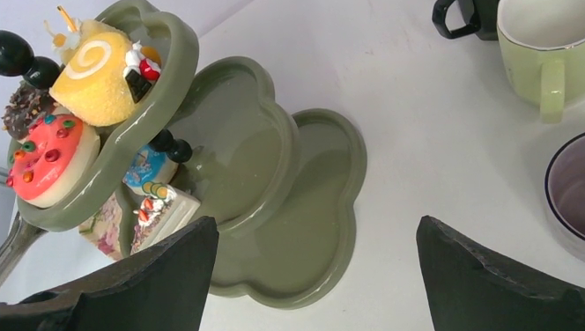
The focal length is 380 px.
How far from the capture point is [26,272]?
75.0 centimetres

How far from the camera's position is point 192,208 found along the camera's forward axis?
0.358 metres

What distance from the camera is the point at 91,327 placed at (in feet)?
0.223

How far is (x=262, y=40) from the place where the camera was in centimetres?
63.7

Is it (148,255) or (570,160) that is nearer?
(148,255)

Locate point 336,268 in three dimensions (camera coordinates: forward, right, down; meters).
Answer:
(0.397, 0.047, 0.110)

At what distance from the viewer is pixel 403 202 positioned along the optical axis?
39.6cm

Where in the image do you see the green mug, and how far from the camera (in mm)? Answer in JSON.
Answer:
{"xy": [562, 31], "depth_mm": 311}

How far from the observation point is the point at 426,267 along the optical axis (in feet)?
0.429

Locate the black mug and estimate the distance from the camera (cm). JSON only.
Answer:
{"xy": [473, 4], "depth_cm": 36.3}

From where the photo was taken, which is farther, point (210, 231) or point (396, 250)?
point (396, 250)

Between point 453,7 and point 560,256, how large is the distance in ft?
1.035

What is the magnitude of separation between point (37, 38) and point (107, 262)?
0.413m

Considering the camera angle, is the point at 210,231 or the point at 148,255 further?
the point at 210,231

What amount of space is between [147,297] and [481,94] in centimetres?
40.2

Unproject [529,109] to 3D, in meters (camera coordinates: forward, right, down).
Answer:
(0.362, 0.237, -0.056)

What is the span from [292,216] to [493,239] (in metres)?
0.224

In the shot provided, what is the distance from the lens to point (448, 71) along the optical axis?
0.429 meters

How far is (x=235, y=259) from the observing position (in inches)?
19.00
